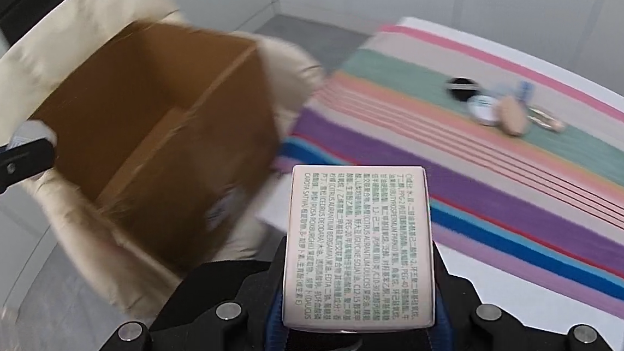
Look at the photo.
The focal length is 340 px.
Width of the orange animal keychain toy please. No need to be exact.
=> I don't see any orange animal keychain toy in this image.
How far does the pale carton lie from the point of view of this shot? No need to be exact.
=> The pale carton appears at a camera distance of 9 cm.
